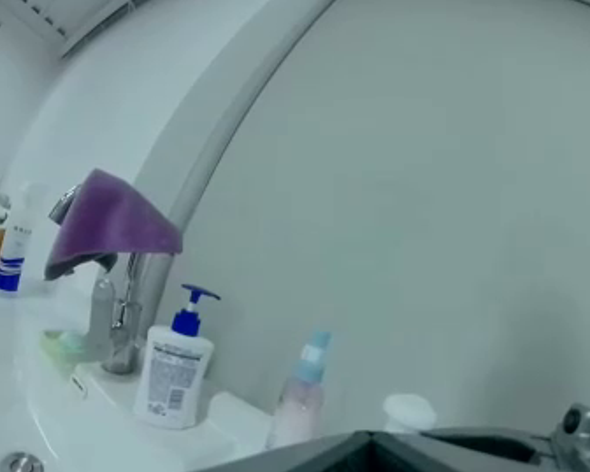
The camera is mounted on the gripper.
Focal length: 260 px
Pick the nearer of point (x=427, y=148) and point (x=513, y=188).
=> point (x=513, y=188)
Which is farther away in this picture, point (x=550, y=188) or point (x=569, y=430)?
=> point (x=550, y=188)
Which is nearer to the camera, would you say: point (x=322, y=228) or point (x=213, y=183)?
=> point (x=322, y=228)
